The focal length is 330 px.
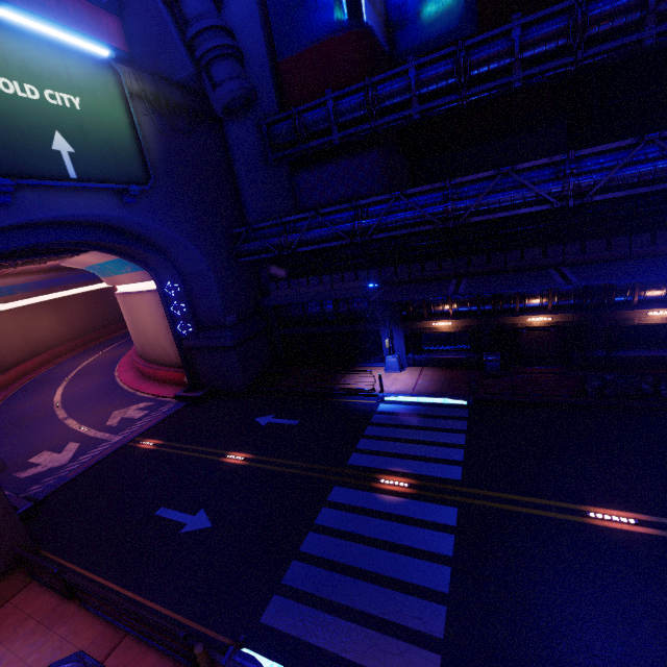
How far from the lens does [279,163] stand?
23.9 meters

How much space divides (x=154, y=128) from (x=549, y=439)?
2429cm

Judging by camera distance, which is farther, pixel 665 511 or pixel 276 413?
pixel 276 413

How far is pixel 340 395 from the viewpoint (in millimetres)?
20297

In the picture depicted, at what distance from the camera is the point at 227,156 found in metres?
22.9

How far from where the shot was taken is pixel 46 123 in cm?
1301

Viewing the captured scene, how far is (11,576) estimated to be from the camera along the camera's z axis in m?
11.5

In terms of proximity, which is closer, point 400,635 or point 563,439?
point 400,635

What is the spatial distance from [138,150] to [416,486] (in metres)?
19.8

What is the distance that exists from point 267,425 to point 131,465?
23.0 ft

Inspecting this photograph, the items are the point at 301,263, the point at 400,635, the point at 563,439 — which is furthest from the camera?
the point at 301,263

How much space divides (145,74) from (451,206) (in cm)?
1708

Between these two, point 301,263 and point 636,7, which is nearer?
point 636,7

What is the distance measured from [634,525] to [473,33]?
30981 millimetres

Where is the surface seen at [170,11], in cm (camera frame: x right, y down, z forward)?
(-868, -1711, 1775)

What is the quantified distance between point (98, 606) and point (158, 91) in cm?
2219

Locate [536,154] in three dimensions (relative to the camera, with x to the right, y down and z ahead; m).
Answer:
(14.87, -13.11, 24.47)

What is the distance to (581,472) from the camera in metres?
11.6

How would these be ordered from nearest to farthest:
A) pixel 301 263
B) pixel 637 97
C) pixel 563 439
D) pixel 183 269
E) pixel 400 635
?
pixel 400 635, pixel 563 439, pixel 183 269, pixel 301 263, pixel 637 97

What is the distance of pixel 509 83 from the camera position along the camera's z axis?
57.5ft

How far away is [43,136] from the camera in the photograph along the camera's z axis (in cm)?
1291

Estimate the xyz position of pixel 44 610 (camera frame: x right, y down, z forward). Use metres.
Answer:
(-8.71, 8.34, 10.05)

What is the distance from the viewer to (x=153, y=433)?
20000 millimetres
